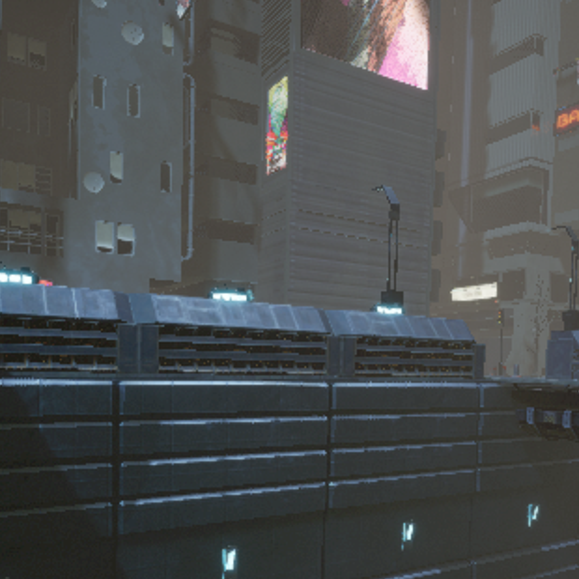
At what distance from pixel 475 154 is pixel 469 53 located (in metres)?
9.43

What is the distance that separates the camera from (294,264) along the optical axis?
29.5m

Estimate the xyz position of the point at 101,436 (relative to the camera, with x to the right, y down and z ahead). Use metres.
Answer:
(-4.28, 3.37, 13.10)

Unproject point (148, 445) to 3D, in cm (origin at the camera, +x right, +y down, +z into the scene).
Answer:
(-335, 372, 1363)

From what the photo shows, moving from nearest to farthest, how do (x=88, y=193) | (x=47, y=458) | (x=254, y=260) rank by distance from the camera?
(x=47, y=458) < (x=88, y=193) < (x=254, y=260)

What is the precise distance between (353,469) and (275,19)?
24018 millimetres

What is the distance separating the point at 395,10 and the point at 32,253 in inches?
2269

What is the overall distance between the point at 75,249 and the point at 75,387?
13.9 meters

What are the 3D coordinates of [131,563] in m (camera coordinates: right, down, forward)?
(-3.79, 6.55, 13.26)

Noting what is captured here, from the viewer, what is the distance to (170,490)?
13.8 m

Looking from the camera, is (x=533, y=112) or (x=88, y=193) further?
(x=533, y=112)

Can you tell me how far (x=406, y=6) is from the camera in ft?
128

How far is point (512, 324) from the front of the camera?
5183 cm

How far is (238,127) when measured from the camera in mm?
32149

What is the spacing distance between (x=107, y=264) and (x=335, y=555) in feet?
53.0

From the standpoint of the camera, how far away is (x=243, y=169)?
107ft

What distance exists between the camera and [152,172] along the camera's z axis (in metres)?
27.9

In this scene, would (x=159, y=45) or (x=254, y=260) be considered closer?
(x=159, y=45)

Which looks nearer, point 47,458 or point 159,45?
point 47,458

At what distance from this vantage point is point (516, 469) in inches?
795

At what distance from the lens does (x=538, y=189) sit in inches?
2124

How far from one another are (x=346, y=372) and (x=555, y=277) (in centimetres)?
4222

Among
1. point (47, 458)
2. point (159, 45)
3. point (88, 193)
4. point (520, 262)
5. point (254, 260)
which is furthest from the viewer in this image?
point (520, 262)
